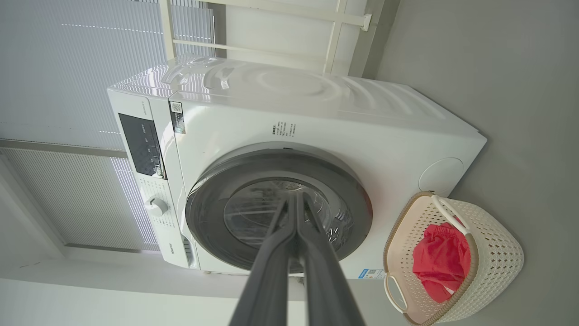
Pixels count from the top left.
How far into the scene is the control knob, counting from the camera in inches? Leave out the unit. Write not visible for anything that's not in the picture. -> 23.6
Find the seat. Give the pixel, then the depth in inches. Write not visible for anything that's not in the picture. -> not visible
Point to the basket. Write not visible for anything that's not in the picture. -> (502, 258)
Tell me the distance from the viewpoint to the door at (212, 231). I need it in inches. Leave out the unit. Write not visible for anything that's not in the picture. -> 25.0
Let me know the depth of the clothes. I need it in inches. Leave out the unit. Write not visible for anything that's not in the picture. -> 18.1
